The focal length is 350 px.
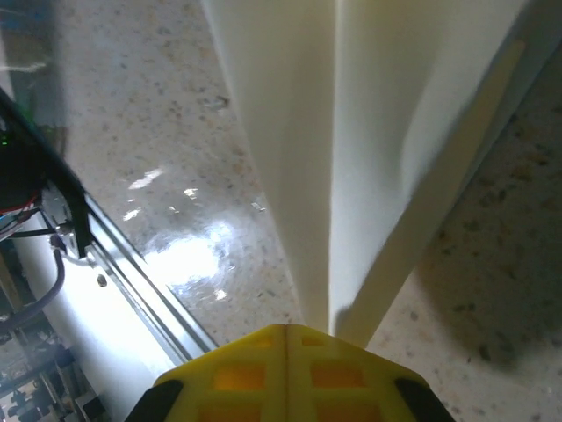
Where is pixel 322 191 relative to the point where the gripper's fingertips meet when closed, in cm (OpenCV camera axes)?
(1.0, -4.1, 0.3)

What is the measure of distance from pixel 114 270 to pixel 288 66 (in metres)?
0.229

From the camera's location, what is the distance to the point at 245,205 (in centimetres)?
12.2

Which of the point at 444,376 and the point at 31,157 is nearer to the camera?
the point at 444,376

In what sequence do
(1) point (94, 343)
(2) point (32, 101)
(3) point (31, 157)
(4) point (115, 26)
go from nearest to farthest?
1. (4) point (115, 26)
2. (2) point (32, 101)
3. (3) point (31, 157)
4. (1) point (94, 343)

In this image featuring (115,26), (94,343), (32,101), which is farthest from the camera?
(94,343)

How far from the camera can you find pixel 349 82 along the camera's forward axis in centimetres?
7.8

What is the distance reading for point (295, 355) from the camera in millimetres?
72

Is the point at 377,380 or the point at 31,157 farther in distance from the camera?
the point at 31,157

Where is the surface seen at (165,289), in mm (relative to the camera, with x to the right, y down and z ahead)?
(-69, 44, 202)

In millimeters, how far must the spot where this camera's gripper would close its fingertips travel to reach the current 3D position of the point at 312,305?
25

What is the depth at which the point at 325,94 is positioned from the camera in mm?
85

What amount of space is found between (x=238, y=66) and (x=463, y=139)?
0.066 metres

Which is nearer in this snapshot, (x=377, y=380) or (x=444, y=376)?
(x=377, y=380)

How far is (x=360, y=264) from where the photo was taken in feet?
0.306

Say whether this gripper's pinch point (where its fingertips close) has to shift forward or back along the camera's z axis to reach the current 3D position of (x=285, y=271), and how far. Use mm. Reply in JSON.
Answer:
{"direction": "forward", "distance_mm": 26}

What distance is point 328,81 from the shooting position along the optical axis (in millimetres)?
83

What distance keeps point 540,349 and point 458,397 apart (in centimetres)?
2.7

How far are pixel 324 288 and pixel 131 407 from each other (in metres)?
0.421

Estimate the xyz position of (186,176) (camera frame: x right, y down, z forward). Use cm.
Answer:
(-4.0, -1.6, 14.2)

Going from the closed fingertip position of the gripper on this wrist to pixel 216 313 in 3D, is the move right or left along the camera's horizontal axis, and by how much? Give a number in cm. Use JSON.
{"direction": "left", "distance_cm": 3.3}

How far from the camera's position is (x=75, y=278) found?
0.368 metres

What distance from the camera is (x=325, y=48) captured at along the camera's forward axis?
8.1 centimetres

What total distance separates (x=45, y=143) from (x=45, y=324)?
2.308 ft

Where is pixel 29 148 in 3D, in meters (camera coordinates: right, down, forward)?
(-0.211, -0.055, 0.283)

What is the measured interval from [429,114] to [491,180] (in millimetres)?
17

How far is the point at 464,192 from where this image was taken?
0.070 meters
